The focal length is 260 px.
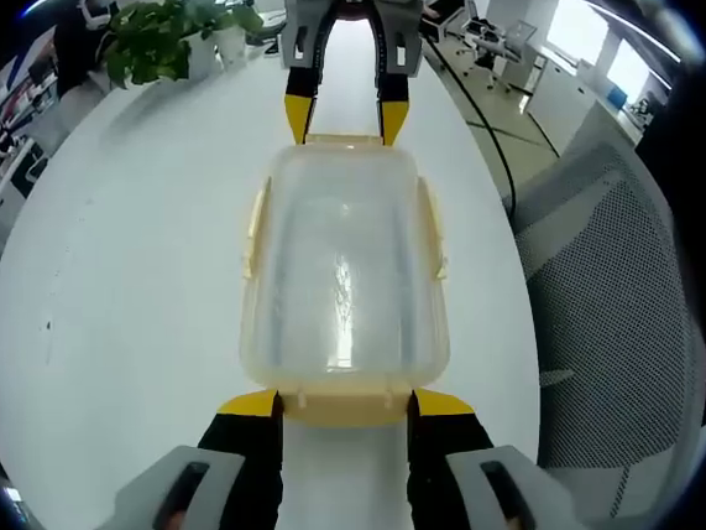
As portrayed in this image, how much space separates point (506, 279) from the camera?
0.22m

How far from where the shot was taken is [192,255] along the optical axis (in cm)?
21.9

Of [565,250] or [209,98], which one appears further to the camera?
[209,98]

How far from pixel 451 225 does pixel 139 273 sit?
32.9 centimetres

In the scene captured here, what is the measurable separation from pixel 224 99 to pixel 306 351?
44.4cm

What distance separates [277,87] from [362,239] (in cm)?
36.2

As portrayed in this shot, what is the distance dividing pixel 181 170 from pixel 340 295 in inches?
10.77

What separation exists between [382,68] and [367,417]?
0.22 metres

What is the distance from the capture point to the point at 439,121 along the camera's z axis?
337mm

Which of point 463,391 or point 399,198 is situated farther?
point 399,198

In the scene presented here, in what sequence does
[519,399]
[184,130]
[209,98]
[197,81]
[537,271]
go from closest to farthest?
[519,399], [537,271], [184,130], [209,98], [197,81]

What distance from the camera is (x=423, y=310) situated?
0.19m

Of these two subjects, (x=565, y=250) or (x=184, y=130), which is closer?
(x=565, y=250)

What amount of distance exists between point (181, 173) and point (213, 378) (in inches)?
9.99

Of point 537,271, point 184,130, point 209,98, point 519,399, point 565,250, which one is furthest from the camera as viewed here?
point 209,98

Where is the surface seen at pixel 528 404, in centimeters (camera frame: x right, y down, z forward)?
(15.3, 12.1, 16.7)

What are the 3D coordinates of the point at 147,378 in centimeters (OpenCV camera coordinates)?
(-18.3, 9.9, 16.3)

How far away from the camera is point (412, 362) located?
175 millimetres

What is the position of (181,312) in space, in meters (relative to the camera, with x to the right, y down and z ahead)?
(-0.152, 0.041, 0.194)

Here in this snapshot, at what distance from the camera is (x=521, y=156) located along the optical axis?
1593 mm

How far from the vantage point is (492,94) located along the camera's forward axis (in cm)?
206.8

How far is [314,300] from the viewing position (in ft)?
0.62

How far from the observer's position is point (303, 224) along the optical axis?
0.21 meters
